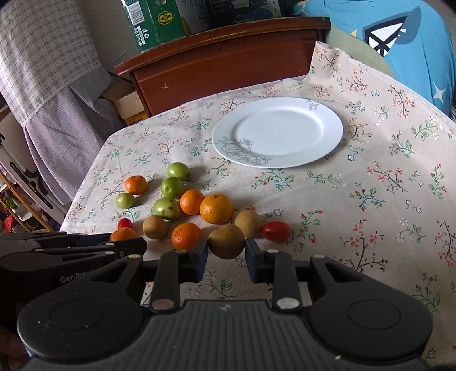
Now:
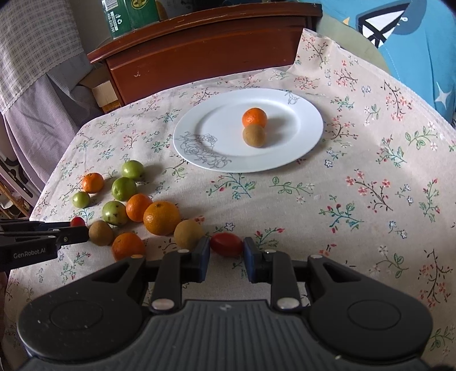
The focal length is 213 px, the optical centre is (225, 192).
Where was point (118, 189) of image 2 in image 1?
[169, 187]
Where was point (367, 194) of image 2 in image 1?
[385, 180]
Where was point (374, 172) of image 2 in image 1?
[388, 162]
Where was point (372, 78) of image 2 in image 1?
[380, 83]
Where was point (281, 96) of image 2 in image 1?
[302, 103]
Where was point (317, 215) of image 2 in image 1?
[348, 198]
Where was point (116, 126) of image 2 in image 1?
[147, 135]
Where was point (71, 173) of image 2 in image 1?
[106, 179]
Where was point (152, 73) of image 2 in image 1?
[179, 85]
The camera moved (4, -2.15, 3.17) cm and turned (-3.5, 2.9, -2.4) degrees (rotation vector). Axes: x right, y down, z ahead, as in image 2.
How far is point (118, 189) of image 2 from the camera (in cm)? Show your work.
Match in image 1: (169, 187)
Lens distortion: too large to triangulate
Depth ≈ 22.0 cm
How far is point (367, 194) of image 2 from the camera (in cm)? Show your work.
Match in image 1: (385, 180)
Lens distortion: too large to triangulate
Depth ≈ 18.2 cm
